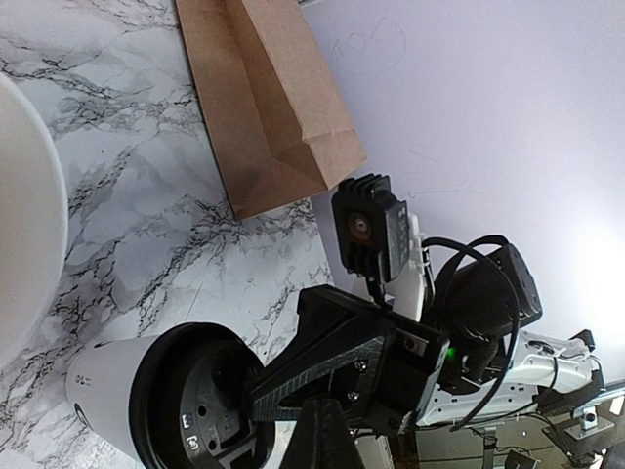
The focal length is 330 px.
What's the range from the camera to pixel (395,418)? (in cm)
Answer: 16.9cm
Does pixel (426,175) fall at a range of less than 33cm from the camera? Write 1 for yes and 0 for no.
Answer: 0
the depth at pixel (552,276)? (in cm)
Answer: 55.9cm
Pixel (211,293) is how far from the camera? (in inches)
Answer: 12.3in
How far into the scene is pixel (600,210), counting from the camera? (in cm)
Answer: 49.1cm
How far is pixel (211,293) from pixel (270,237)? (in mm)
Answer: 149mm
